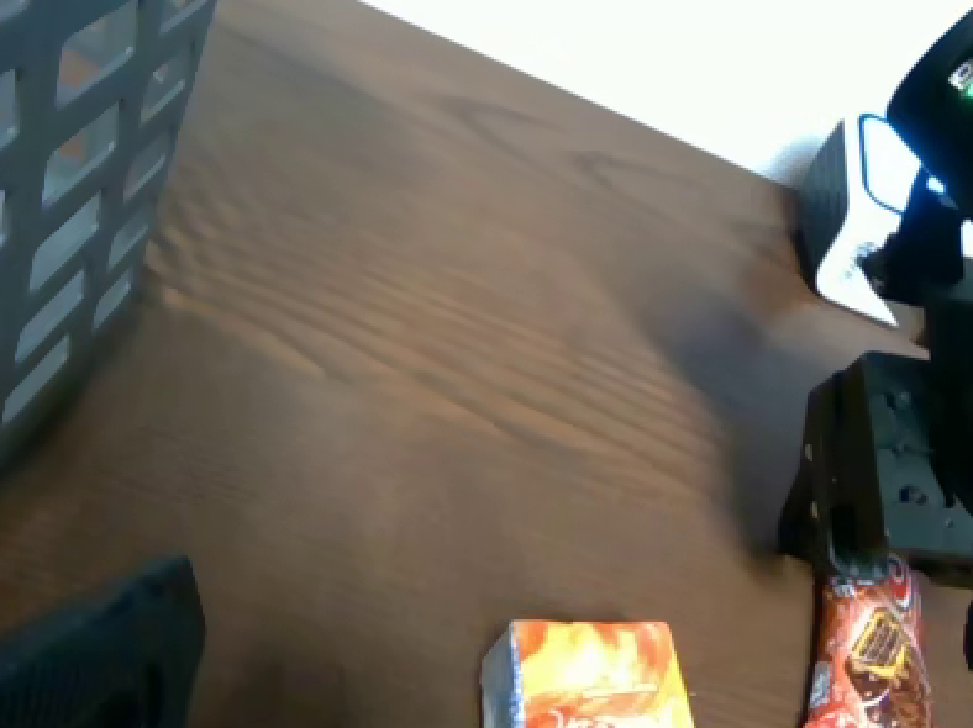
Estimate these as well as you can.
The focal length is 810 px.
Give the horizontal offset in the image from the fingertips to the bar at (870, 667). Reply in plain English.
The lateral offset of the bar at (870, 667) from the gripper fingertips is 10.2 centimeters to the right.
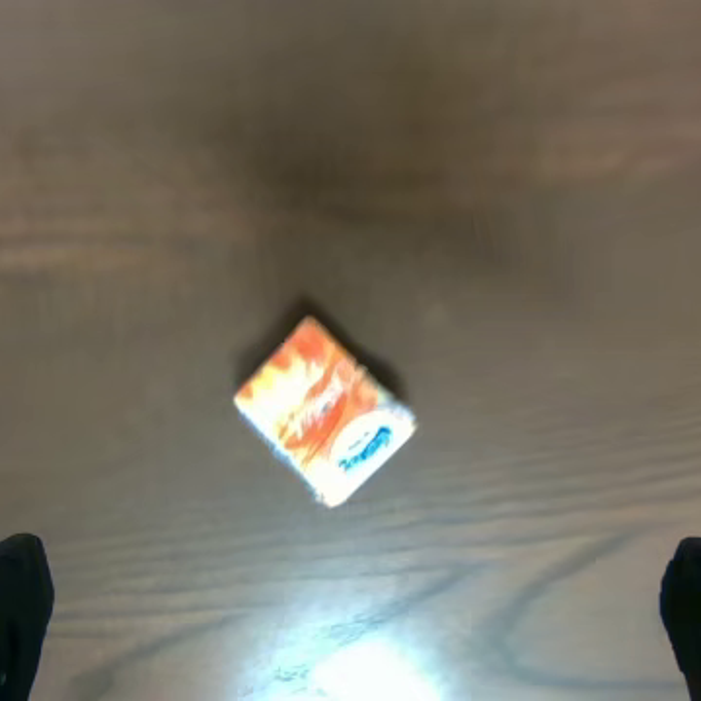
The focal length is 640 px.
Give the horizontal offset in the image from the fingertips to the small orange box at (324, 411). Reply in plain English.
The lateral offset of the small orange box at (324, 411) from the gripper fingertips is 1.1 centimeters to the left.
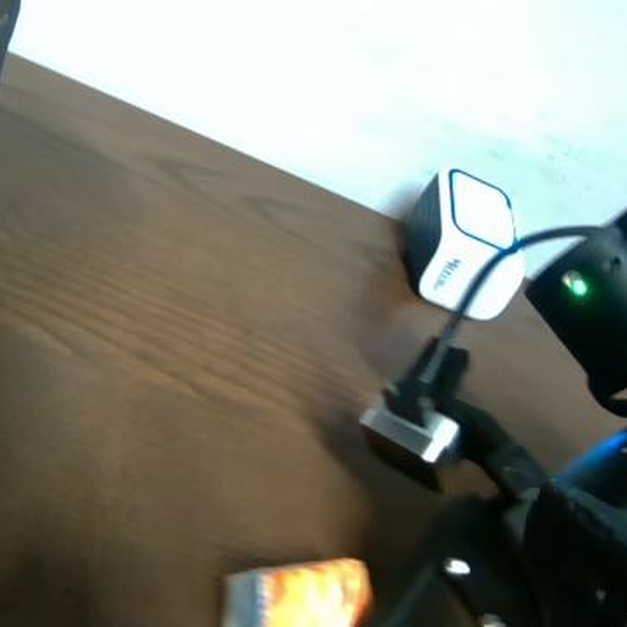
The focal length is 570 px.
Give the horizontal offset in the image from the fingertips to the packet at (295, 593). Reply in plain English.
The lateral offset of the packet at (295, 593) from the gripper fingertips is 1.8 centimeters to the right.
